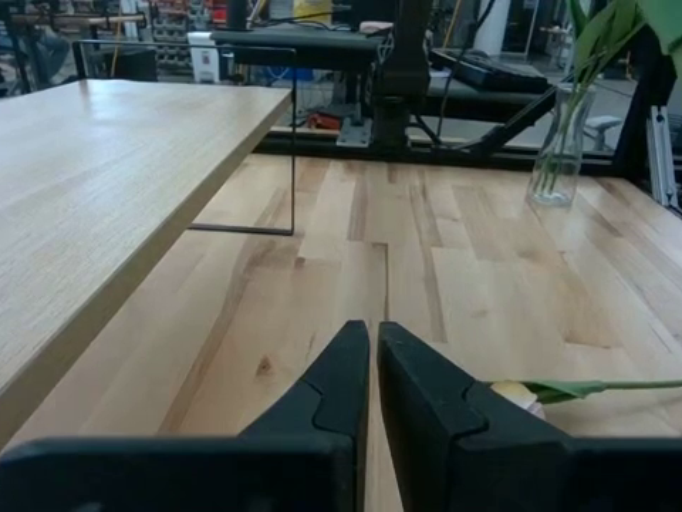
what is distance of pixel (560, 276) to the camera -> 42.8cm
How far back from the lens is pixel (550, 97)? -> 67.2cm
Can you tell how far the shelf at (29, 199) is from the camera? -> 17.3cm
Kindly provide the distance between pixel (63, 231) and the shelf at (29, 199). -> 3.6cm
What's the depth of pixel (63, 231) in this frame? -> 15.3cm
